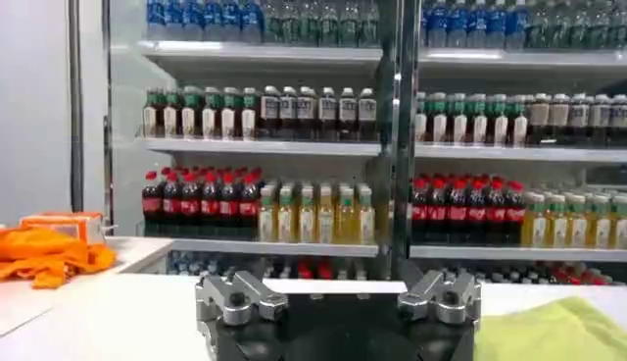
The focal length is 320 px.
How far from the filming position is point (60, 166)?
5.745 feet

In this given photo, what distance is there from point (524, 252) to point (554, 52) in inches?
30.78

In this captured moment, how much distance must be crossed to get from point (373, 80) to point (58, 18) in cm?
173.1

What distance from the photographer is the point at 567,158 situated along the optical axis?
1.139m

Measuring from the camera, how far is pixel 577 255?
112.4 cm

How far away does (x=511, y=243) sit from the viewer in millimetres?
1167

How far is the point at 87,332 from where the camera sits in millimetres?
438

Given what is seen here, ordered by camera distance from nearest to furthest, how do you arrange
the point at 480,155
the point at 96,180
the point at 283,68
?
the point at 480,155
the point at 283,68
the point at 96,180

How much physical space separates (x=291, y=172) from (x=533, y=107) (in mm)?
964

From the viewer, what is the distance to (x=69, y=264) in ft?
2.083

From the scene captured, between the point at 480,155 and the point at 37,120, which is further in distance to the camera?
the point at 37,120

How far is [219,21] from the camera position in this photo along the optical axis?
1.236m

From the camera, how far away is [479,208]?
1153 mm

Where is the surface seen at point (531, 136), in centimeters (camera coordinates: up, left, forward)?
(17.6, -80.2, 118.5)

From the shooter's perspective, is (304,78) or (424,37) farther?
(304,78)

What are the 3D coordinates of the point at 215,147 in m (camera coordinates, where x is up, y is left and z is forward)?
(0.131, 0.353, 1.149)

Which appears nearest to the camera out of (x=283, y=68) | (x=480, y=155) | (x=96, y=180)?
(x=480, y=155)

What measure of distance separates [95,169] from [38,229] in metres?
1.210

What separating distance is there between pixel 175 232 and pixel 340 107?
0.742 m

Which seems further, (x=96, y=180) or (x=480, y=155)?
(x=96, y=180)

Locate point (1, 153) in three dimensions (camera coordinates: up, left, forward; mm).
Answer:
(168, 1693, 1740)

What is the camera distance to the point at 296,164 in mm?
1435

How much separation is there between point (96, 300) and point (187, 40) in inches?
41.03
